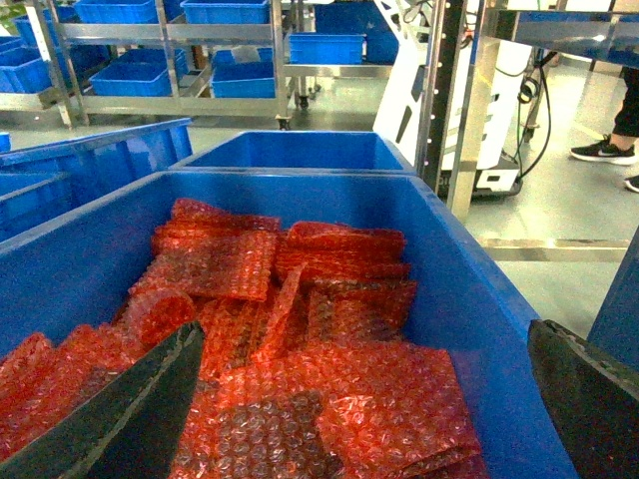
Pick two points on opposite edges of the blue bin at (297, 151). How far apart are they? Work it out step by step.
Real size ≈ 35.1 cm
Edges: (207, 150), (401, 153)
Size in the image = √((401 − 207)² + (153 − 150)²) = 194 px
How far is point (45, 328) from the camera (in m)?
0.314
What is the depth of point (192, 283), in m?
0.400
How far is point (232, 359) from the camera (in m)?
0.315
